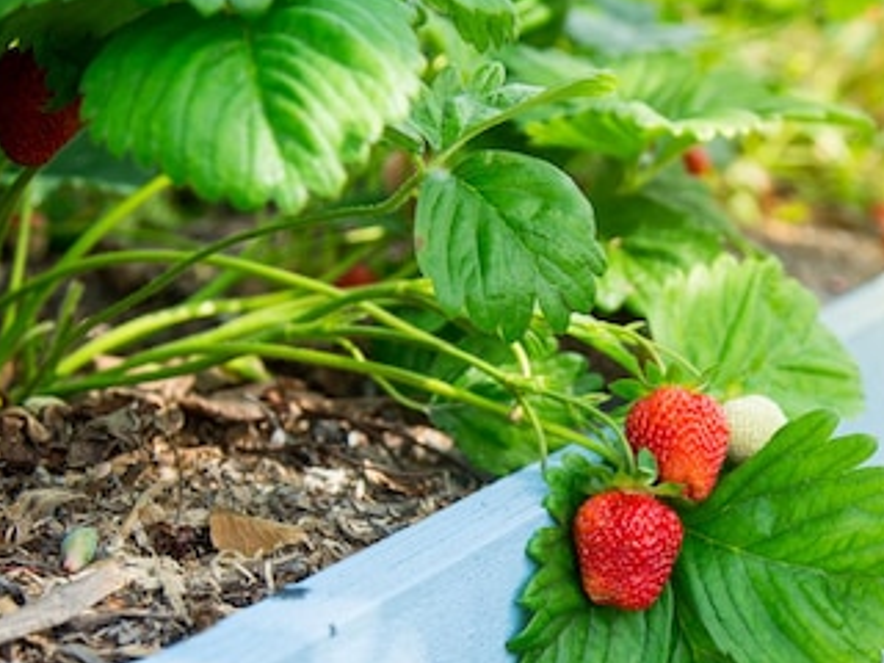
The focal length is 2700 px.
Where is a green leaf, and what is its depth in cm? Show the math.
Position in the image: (258, 92)
Opposite edges: (87, 120), (421, 64)
Size in the image = sqrt((421 - 87)^2 + (120 - 64)^2) = 339 px
True size ≈ 8.0 cm
Distance = focal length * true size / size in the image = 2700 * 8.0 / 339 = 63.7 cm
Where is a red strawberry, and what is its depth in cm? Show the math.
Position in the image: (29, 111)
Opposite edges: (6, 51), (48, 161)
Size in the image = sqrt((48 - 6)^2 + (161 - 51)^2) = 118 px
True size ≈ 3.1 cm
Distance = focal length * true size / size in the image = 2700 * 3.1 / 118 = 70.9 cm
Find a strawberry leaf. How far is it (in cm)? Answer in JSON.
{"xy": [736, 617], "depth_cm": 73.0}
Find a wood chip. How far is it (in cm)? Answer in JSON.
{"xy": [45, 611], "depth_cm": 67.7}
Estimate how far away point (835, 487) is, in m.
0.728
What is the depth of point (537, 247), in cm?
70.7
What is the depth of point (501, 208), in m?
0.712
